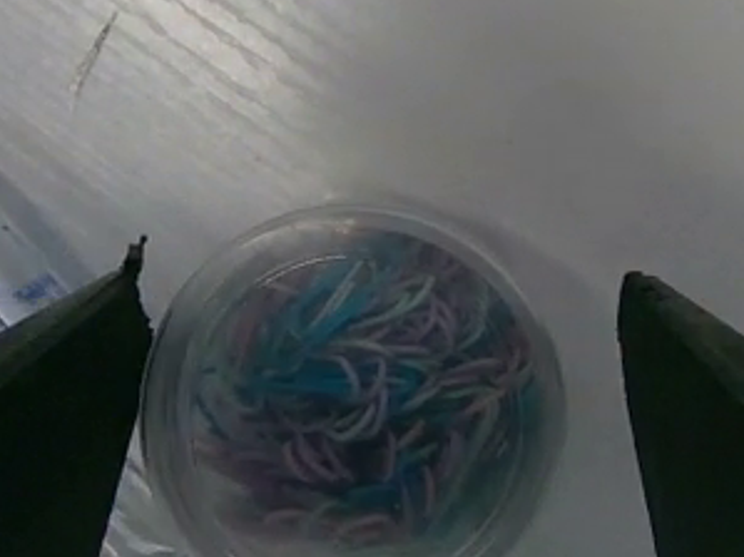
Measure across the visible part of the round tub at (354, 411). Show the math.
Actual size ≈ 5.9 cm
Edge pixels: (148, 381), (558, 449)
Size in pixels = sqrt((558 - 148)^2 + (449 - 381)^2) = 416 px
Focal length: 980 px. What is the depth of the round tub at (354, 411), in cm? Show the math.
Distance = focal length * actual size / size in pixels = 980 * 5.9 / 416 = 13.9 cm
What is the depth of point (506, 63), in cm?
17.9
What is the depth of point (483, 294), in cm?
14.2
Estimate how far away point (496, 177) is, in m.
0.18
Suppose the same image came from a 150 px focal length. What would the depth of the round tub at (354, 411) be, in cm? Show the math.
Distance = focal length * actual size / size in pixels = 150 * 5.9 / 416 = 2.1 cm
